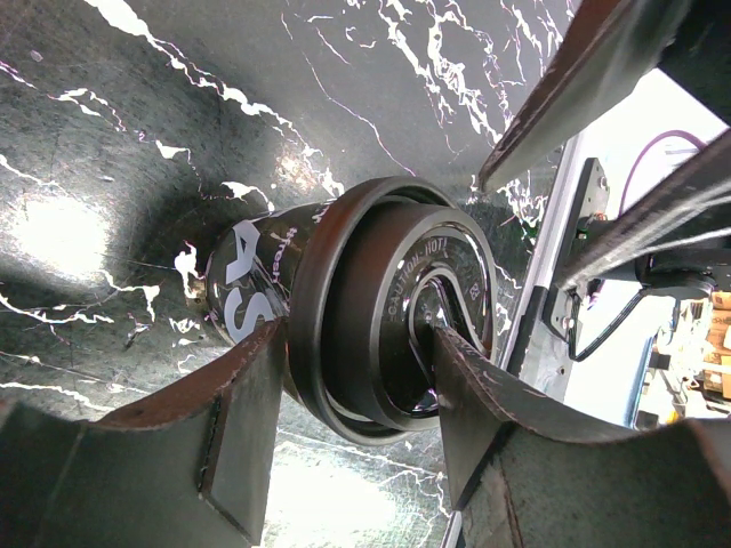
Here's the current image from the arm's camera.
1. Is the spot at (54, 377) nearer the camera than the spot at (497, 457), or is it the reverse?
The spot at (497, 457).
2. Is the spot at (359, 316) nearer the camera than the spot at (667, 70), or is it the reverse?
The spot at (359, 316).
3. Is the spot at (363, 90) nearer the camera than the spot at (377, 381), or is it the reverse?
The spot at (377, 381).
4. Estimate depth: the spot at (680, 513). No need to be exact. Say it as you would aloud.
Four centimetres.
